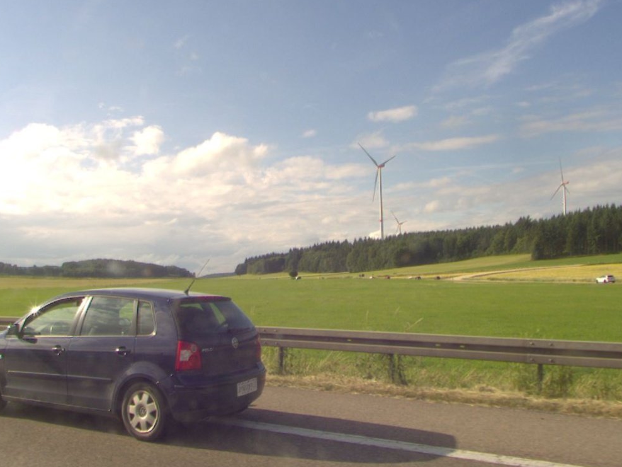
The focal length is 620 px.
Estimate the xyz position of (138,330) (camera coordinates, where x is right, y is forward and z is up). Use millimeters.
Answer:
(-2006, 6965, -1077)

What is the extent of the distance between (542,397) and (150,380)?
4.94 meters

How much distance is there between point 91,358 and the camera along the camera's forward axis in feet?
19.6

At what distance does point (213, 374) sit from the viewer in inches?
223

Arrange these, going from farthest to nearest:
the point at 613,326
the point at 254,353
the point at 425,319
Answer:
1. the point at 425,319
2. the point at 613,326
3. the point at 254,353

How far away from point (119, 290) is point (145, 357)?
2.89 ft

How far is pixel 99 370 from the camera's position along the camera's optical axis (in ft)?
19.6

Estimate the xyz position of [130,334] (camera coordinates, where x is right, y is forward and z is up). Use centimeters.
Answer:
(-204, 674, -109)

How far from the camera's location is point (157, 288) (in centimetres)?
688

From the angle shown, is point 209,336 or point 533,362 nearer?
point 209,336

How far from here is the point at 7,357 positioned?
6.61 meters

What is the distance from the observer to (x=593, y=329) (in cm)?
3994

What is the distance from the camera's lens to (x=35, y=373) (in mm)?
6308

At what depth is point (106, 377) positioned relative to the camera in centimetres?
588

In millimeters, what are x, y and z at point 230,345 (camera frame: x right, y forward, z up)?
(-794, 5917, -1046)

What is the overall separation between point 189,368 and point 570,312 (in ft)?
190

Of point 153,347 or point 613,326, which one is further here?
point 613,326

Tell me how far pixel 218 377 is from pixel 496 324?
1644 inches

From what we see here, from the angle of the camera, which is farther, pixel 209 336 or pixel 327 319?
pixel 327 319

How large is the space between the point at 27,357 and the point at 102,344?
1.10 m

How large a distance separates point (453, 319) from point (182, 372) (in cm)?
4691

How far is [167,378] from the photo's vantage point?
5581 millimetres

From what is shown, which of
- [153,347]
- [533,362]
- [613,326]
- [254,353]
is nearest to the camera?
[153,347]
